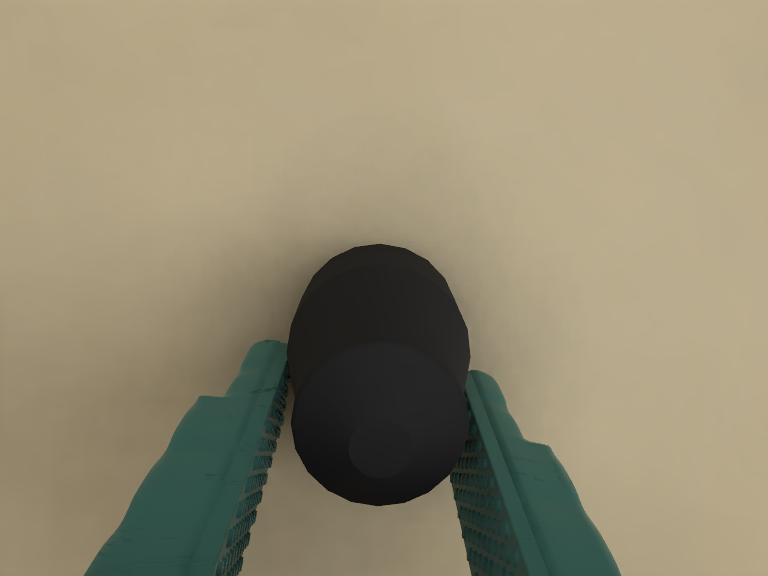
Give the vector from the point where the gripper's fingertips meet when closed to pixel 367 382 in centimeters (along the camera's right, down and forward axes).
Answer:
(0.1, -1.2, -6.8)

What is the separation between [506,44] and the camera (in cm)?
20.1

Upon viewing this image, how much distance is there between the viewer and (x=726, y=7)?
7.86 inches

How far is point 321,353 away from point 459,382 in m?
0.029

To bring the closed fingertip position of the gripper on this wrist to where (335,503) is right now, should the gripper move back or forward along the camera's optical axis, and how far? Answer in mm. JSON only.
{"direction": "forward", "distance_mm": 26}

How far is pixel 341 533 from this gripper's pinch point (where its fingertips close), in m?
0.057

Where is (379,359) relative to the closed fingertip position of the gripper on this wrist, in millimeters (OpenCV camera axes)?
(3, -17, -66)

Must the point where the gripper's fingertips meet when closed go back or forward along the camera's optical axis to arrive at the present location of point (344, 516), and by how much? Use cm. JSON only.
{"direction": "forward", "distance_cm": 2.7}

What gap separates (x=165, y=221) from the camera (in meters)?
0.211

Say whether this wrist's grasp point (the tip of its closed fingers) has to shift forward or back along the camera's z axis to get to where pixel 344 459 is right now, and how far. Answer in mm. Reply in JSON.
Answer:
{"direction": "back", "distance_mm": 68}

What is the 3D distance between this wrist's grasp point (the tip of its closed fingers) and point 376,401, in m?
0.071

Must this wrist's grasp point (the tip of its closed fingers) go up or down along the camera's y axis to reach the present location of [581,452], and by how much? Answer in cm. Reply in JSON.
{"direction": "down", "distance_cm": 2.1}

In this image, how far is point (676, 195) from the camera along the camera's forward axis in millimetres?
211

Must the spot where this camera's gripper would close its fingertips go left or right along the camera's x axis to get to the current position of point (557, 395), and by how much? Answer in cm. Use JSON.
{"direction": "right", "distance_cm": 5.8}

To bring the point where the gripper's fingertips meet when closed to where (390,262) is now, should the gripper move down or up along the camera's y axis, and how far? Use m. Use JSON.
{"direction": "up", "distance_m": 0.037}

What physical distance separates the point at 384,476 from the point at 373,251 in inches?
3.13

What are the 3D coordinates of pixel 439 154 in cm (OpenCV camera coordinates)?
(1.6, -3.8, 20.8)

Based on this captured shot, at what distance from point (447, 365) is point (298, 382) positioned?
0.112 feet

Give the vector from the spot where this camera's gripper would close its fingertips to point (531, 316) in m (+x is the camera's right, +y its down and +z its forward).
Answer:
(0.049, -0.022, 0.013)

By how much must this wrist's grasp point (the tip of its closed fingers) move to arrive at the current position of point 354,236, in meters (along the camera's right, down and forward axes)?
(-0.004, -0.045, 0.007)
